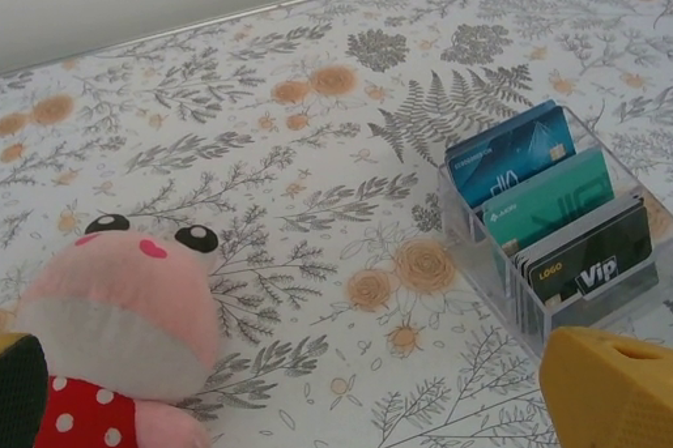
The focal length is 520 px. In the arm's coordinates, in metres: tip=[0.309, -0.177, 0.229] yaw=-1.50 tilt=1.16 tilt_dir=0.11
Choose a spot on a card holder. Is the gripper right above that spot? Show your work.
Card holder: pixel (642, 288)
Spot straight below the gripper: below the image
Offset right in the image ≈ 0.186 m
Offset up in the image ≈ 0.106 m
Image right, in the arm's axes = (cos(yaw), sin(yaw)) = (cos(-1.50), sin(-1.50)) = (0.071, -0.997)
Image up, in the arm's axes = (-sin(yaw), cos(yaw)) = (0.997, 0.071)
Move = offset right × image right + offset up × image up = 0.186 × (0.071, -0.997) + 0.106 × (0.997, 0.071) = (0.119, -0.178) m
Goal = tip + move = (0.309, -0.177) + (0.119, -0.178) = (0.428, -0.355) m
Distance to move = √(0.119² + (-0.178)²) = 0.214 m
Lined up (within 0.02 m)? 0.214 ≥ 0.02, so no
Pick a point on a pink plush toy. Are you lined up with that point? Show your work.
Pink plush toy: pixel (119, 308)
Spot straight below the gripper: below the image
Offset right in the image ≈ -0.100 m
Offset up in the image ≈ 0.081 m
Image right, in the arm's axes = (cos(yaw), sin(yaw)) = (cos(-1.50), sin(-1.50)) = (0.071, -0.997)
Image up, in the arm's axes = (-sin(yaw), cos(yaw)) = (0.997, 0.071)
Move = offset right × image right + offset up × image up = -0.100 × (0.071, -0.997) + 0.081 × (0.997, 0.071) = (0.074, 0.105) m
Goal = tip + move = (0.309, -0.177) + (0.074, 0.105) = (0.383, -0.072) m
Distance to move = √(0.074² + 0.105²) = 0.128 m
Lined up (within 0.02 m)? 0.128 ≥ 0.02, so no
